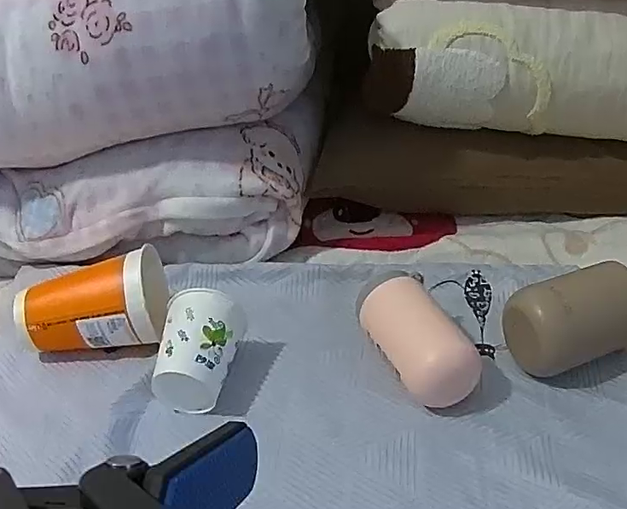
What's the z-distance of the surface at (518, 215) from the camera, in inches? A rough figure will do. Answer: I'd say 27 inches.
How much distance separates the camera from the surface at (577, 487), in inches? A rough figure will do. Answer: The camera is 15 inches from the surface at (577, 487).
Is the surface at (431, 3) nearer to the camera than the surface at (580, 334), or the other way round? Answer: That would be the surface at (580, 334).
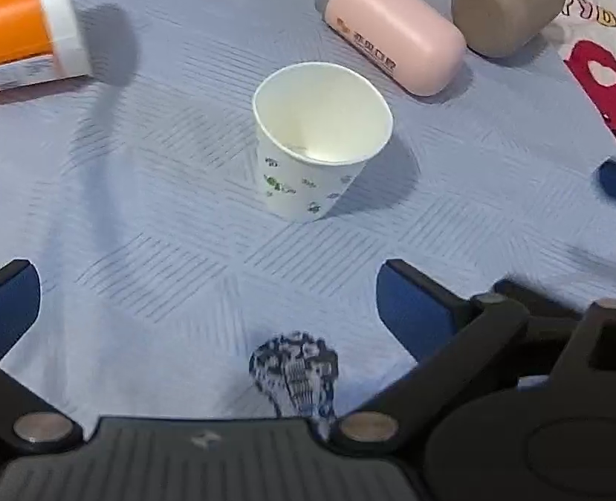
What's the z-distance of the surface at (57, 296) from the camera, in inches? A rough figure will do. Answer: I'd say 11 inches.
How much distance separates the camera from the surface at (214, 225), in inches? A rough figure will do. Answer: The camera is 13 inches from the surface at (214, 225).
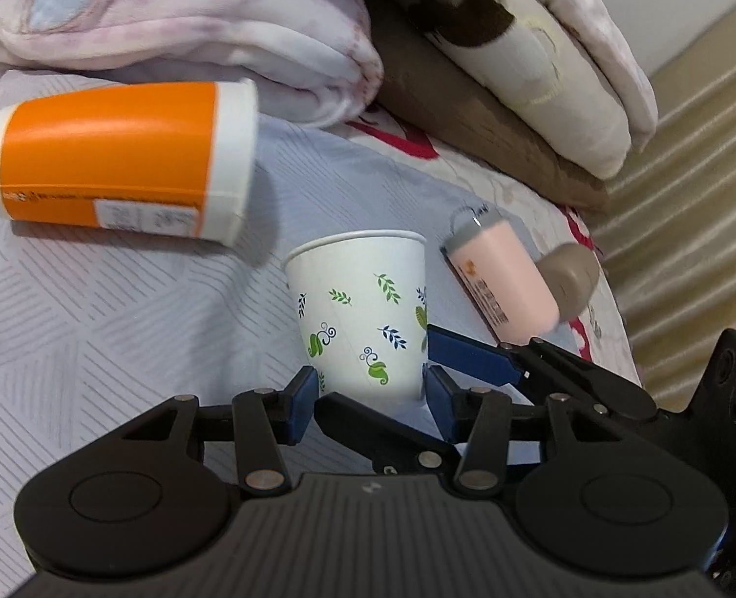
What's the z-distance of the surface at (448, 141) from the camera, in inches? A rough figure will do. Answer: I'd say 18 inches.
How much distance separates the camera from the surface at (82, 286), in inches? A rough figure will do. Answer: The camera is 5 inches from the surface at (82, 286).
